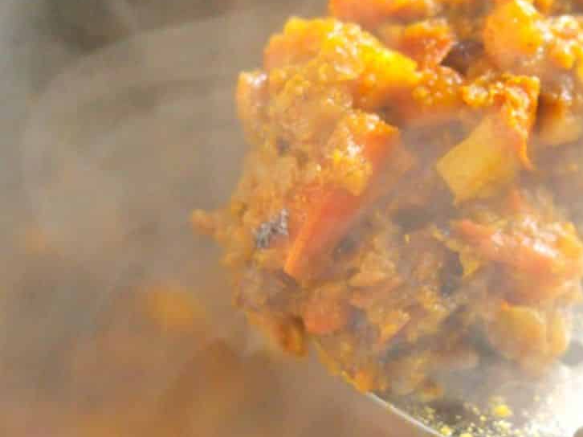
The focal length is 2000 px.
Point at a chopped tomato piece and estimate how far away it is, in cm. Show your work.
Location: (340, 190)
Endpoints: (295, 279), (378, 118)
Span in the image = sqrt((378 - 295)**2 + (279 - 118)**2) = 181 px
Physical span ~ 2.3 cm
Distance = focal length * physical span / span in the image = 2000 * 2.3 / 181 = 25.4 cm
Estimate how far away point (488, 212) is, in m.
0.254
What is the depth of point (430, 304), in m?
0.254
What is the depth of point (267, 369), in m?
0.340
